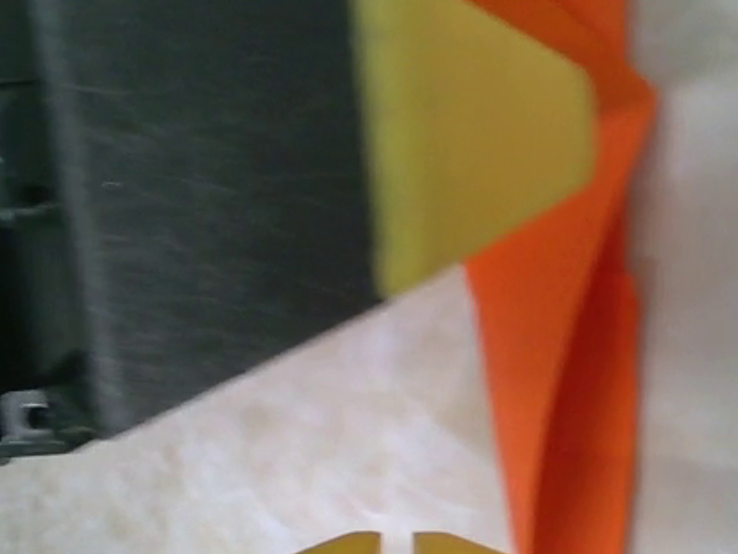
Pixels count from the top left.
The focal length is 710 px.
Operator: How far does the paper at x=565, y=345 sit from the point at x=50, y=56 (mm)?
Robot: Straight line: 112 mm.
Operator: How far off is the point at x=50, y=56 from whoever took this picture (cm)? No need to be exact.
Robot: I'd estimate 6 cm.
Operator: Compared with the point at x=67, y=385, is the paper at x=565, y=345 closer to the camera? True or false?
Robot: False
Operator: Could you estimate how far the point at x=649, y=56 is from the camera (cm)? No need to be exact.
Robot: I'd estimate 13 cm.
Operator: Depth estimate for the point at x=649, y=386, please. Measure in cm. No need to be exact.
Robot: 13 cm from the camera.
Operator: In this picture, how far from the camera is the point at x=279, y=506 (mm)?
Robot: I'd say 220 mm.
